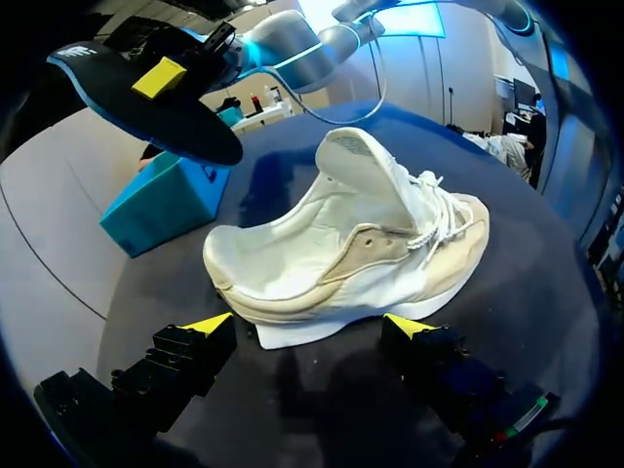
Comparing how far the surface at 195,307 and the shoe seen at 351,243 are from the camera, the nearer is the shoe seen at 351,243.
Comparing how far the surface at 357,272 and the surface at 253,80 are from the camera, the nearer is the surface at 357,272.
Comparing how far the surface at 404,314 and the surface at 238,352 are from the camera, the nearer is the surface at 404,314.
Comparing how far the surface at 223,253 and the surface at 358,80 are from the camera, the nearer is the surface at 223,253.
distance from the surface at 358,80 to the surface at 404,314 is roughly two thousand one hundred seventy millimetres
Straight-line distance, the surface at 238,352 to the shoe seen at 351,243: one hundred seventy-six millimetres.
